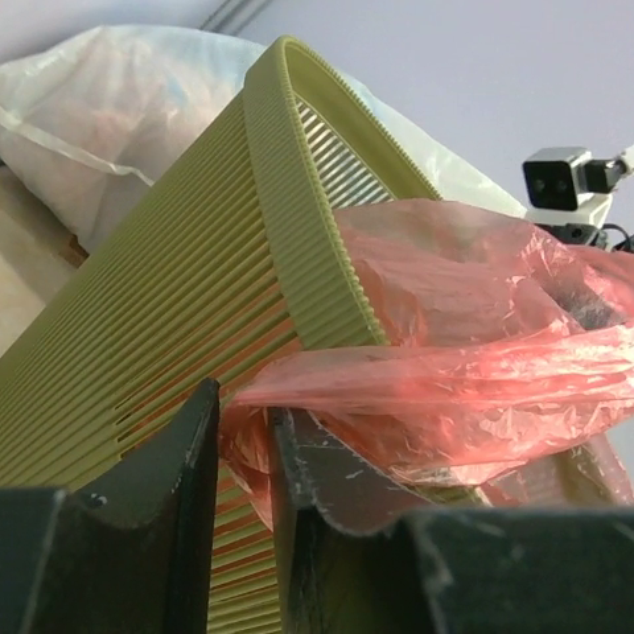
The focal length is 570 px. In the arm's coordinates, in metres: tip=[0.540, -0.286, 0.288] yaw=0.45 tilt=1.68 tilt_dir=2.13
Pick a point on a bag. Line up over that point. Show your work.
Bag: pixel (532, 375)
Where the gripper would land: (244, 391)
Offset right in the picture ≈ 0.041 m
Offset up in the picture ≈ -0.005 m (as if seen from straight overhead; perspective puts the point's pixel above the landing spot)
Picture right, in the arm's axes = (cos(yaw), sin(yaw)) = (cos(0.45), sin(0.45)) = (0.900, 0.435)
Picture up, in the arm's axes = (-sin(yaw), cos(yaw)) = (-0.435, 0.900)
Move = offset right * picture right + offset up * picture up = 0.041 * (0.900, 0.435) + (-0.005) * (-0.435, 0.900) = (0.039, 0.013) m
Target = tip + move = (0.540, -0.286) + (0.039, 0.013) = (0.579, -0.273) m
Length of the move = sqrt(0.039^2 + 0.013^2) = 0.041 m
Lined up before the move (within 0.02 m)? 0.041 >= 0.02, so no
